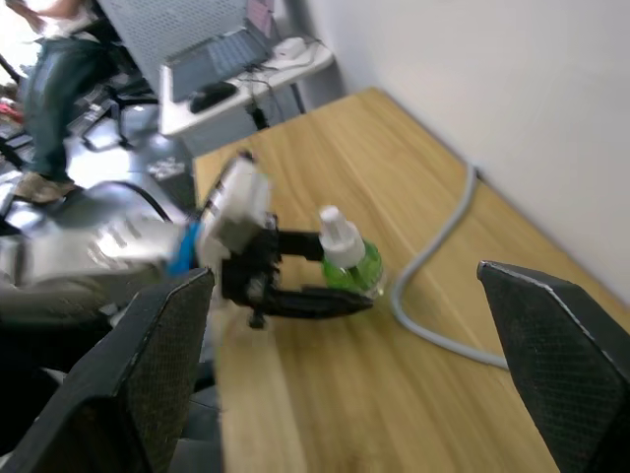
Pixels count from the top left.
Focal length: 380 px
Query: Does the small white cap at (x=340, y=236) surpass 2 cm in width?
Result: yes
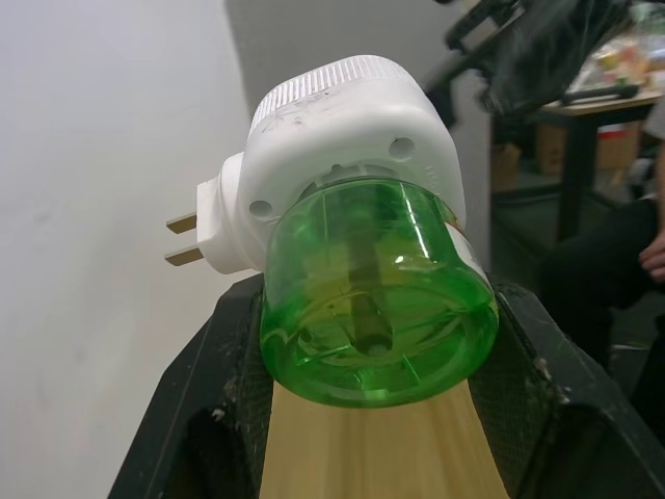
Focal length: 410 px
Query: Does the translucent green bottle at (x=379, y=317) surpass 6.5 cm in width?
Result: no
